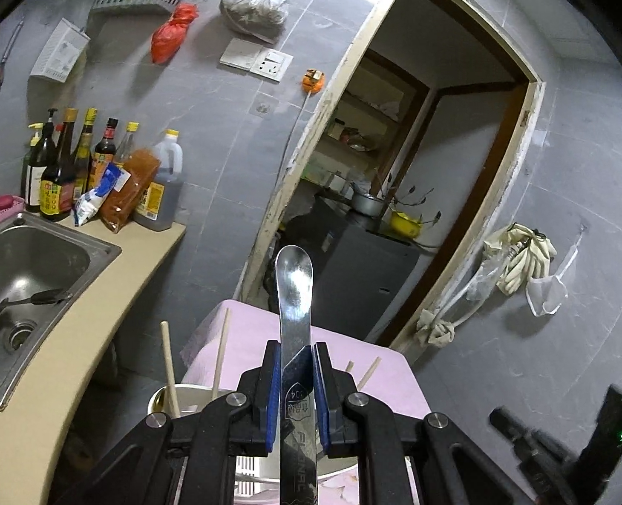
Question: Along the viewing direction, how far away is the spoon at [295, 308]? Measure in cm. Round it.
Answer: 13

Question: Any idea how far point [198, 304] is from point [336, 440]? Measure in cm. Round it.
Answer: 84

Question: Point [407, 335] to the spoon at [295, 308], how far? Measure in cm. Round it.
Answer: 105

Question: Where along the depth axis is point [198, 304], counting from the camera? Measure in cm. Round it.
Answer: 80

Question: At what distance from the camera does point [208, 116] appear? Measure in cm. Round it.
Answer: 58

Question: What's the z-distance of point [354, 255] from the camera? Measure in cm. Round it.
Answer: 123

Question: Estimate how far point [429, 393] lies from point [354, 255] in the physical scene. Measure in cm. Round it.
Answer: 72

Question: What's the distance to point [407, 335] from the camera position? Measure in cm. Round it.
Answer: 104

